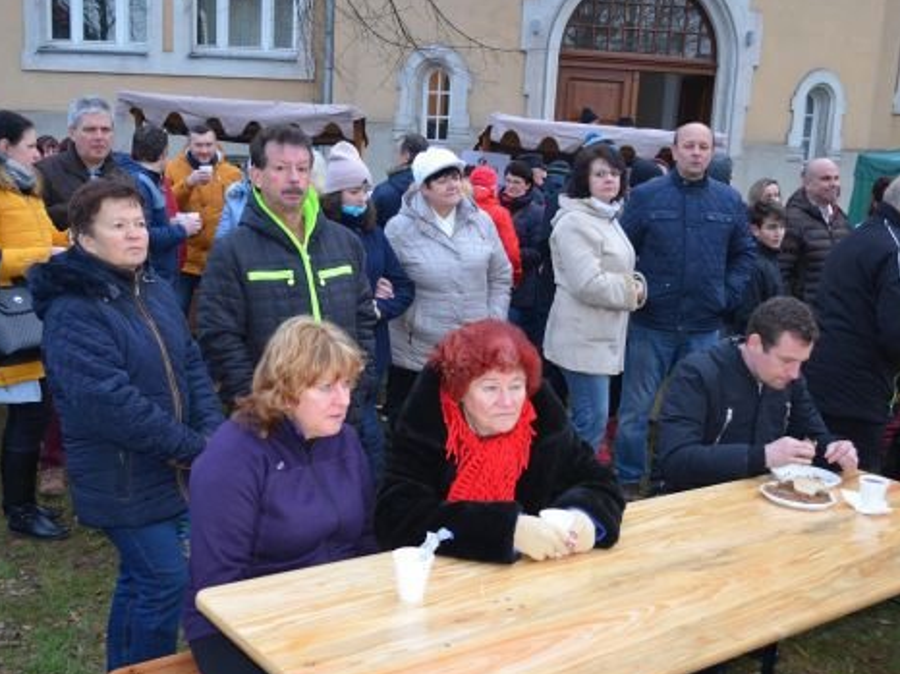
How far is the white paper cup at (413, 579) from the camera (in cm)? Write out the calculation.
Opposite edges: (413, 547), (413, 604)
Physical span ≈ 12.9 cm
Span in pixels = 604 − 547 = 57 px
Focal length ≈ 1040 px
Distance = focal length × physical span / span in pixels = 1040 × 12.9 / 57 = 235.4 cm
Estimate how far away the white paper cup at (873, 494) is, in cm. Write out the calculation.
Opposite edges: (873, 474), (873, 514)
Physical span ≈ 12.1 cm
Span in pixels = 514 − 474 = 40 px
Distance = focal length × physical span / span in pixels = 1040 × 12.1 / 40 = 314.6 cm
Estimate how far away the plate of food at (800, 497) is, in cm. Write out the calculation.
Opposite edges: (759, 487), (834, 502)
Physical span ≈ 24.1 cm
Span in pixels = √((834 − 759)² + (502 − 487)²) = 76 px
Distance = focal length × physical span / span in pixels = 1040 × 24.1 / 76 = 329.8 cm
